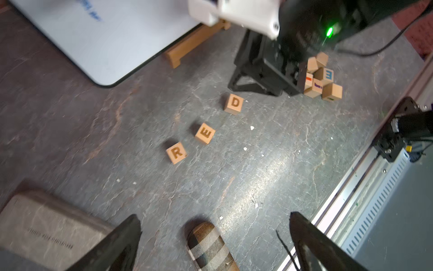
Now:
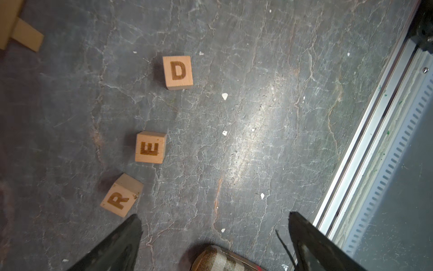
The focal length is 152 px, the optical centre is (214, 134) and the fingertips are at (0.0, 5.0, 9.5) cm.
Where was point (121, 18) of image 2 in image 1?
[215, 71]
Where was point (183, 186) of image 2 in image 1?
[208, 170]
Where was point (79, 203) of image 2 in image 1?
[147, 148]
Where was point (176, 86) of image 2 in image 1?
[230, 109]
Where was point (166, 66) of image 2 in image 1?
[230, 98]
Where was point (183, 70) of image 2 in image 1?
[238, 103]
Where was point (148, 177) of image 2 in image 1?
[191, 153]
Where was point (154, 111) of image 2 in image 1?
[211, 118]
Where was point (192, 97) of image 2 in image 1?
[234, 120]
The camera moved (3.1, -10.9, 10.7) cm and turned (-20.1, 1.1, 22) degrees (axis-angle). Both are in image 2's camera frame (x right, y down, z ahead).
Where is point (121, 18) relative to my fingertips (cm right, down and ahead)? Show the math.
Same point in image 1: (215, 71)
Lens distortion: small, but non-square pixels can throw off triangulation
Estimated depth ≈ 17.5 cm
Right of the camera ≈ -10.8 cm
Down from the camera ≈ -12.5 cm
Offset = (right, down, depth) − fingertips = (-10.8, -12.5, 17.5) − (0.0, 5.0, 9.5) = (-10.8, -17.5, 8.0) cm
If I closed now, would that point be between the fingertips? no
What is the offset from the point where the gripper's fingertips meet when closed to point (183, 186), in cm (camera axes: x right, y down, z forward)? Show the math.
Same point in image 1: (208, 170)
Lens distortion: small
Corrected for the turn = (208, 170) rotated by (20.1, -1.1, -22) degrees = (209, 117)
Shift in y = 117 − 186 = -69 px
Pixels from centre = 117 − 134 = -17 px
Depth = (focal length × move down − pixels from centre × move ahead) ÷ shift = (152 × (-10.9) − (-17) × 10.7) ÷ (-69) = (-1656.8 − (-181.9)) ÷ (-69) = -1474.9 ÷ (-69) = 21.4 cm
Right of the camera ≈ -4.4 cm
Down from the camera ≈ 6.9 cm
Offset = (right, down, depth) − fingertips = (-4.4, 6.9, 21.4) − (0.0, 5.0, 9.5) = (-4.4, 1.9, 11.9) cm
If I closed now, would that point be between the fingertips? no
